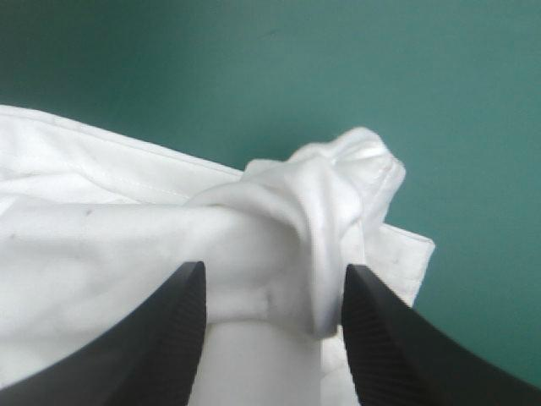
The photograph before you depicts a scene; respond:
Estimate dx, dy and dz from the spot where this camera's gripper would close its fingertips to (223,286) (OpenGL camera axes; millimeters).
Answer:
(-16, -2, -14)

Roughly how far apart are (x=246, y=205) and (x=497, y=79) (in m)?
0.11

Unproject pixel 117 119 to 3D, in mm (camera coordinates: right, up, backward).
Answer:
(-61, 26, -169)

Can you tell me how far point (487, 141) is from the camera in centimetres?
16.6

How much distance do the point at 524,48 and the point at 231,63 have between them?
4.48 inches

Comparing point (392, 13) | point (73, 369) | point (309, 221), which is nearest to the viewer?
point (73, 369)

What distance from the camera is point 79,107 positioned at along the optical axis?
169 millimetres

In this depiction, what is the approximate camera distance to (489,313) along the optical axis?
170 mm

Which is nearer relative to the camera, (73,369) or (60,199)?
(73,369)

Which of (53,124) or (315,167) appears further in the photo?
(53,124)

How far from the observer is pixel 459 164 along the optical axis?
16.7cm

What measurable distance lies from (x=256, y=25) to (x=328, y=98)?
0.132 ft

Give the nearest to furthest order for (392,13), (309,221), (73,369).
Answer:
(73,369) < (309,221) < (392,13)

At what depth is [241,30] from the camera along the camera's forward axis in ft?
0.54

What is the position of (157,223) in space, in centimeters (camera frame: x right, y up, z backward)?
(-3.8, -1.4, -14.1)

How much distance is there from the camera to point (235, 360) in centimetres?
13.0

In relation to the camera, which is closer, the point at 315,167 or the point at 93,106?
the point at 315,167

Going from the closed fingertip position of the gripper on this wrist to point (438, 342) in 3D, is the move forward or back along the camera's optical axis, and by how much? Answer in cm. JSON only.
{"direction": "back", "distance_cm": 4.3}

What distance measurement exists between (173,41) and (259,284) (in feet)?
0.33

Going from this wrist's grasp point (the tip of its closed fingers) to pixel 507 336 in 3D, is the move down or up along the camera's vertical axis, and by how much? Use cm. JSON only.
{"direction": "down", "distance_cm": 3.0}

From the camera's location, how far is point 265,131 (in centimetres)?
16.8

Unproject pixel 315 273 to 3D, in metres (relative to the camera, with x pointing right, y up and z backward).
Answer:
(0.013, -0.026, -0.119)

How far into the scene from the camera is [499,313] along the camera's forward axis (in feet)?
0.56

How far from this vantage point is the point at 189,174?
0.17 metres

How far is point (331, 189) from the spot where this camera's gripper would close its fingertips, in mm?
35

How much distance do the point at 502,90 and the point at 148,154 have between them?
141mm

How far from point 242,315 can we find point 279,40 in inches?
4.10
